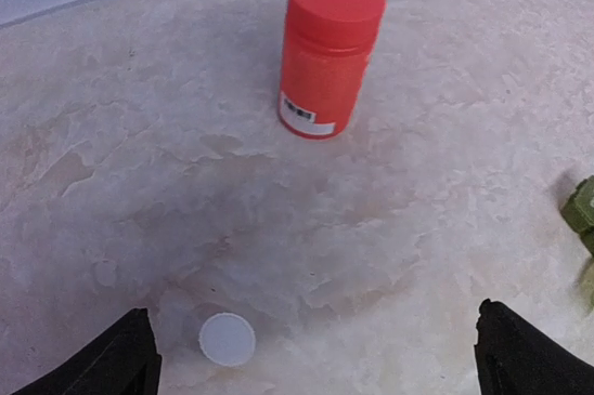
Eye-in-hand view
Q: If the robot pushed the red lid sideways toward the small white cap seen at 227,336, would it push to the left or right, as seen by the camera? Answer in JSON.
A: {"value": "left"}
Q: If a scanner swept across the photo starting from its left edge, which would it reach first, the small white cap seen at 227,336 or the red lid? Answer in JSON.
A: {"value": "the small white cap"}
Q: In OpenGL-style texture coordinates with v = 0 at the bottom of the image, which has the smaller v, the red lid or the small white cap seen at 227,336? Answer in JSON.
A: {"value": "the small white cap"}
